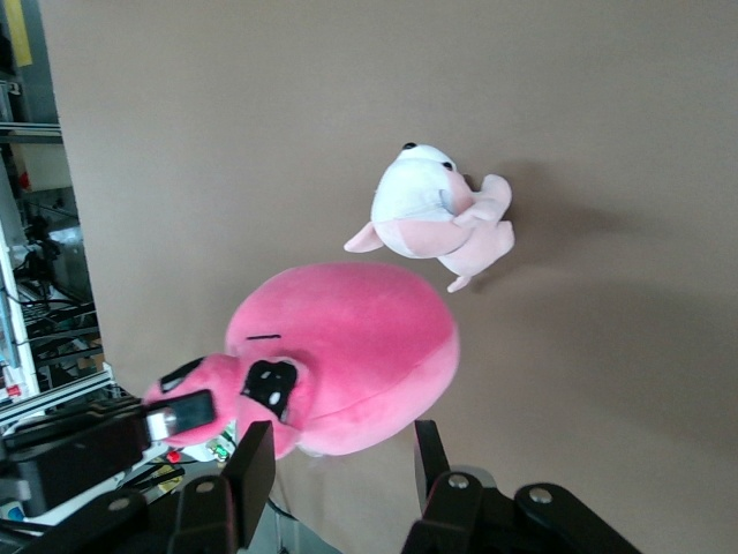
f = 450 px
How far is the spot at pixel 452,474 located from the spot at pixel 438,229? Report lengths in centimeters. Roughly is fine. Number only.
32
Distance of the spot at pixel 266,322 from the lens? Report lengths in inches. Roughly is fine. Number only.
10
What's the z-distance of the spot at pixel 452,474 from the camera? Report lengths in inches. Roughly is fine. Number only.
5
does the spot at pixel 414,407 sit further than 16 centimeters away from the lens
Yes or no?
yes
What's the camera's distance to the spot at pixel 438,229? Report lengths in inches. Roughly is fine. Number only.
17
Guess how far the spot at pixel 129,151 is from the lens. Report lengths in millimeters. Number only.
1071
